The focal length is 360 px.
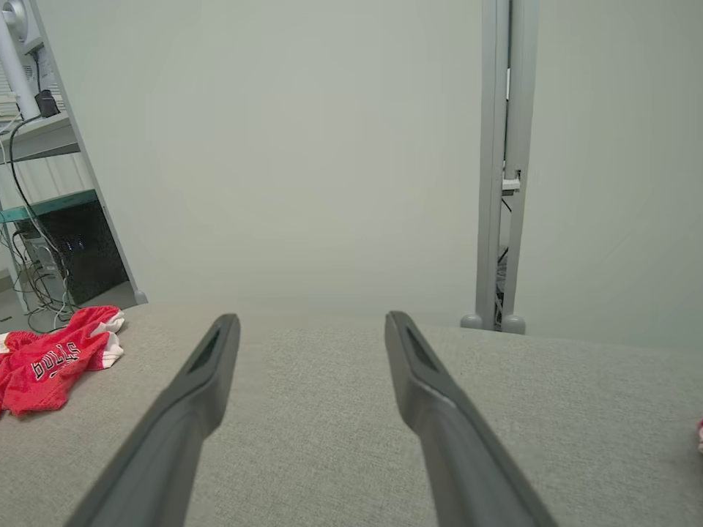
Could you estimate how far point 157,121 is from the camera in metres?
0.79

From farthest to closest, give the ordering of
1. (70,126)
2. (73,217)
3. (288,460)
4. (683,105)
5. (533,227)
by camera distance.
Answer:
(73,217) → (70,126) → (533,227) → (683,105) → (288,460)

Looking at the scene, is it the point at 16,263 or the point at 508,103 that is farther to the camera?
the point at 16,263

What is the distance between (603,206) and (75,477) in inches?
28.55

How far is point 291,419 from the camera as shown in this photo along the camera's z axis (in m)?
0.29

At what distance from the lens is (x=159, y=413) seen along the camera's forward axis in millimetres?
65

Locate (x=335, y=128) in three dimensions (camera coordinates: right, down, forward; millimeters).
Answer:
(-30, -241, 669)

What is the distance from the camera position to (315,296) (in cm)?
81.5

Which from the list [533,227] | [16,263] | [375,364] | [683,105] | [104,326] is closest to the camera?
[375,364]

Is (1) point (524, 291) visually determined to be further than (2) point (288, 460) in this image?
Yes

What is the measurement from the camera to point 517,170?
1.993 feet

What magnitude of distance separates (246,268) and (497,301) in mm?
553

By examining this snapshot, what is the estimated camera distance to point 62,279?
1541 mm

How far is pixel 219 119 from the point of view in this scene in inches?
29.16

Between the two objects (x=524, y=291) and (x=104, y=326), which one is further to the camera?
(x=524, y=291)

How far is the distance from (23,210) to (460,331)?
5.699 ft

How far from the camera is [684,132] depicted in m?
0.52

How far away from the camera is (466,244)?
2.179 feet

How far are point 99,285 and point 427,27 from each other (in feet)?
6.31

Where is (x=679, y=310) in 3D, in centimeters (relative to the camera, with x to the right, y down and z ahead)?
(50.0, 7.3, 58.8)

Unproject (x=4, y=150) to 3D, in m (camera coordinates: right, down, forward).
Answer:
(-1.190, -0.398, 1.109)

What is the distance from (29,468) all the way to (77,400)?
0.09m

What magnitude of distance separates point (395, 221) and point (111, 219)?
31.99 inches
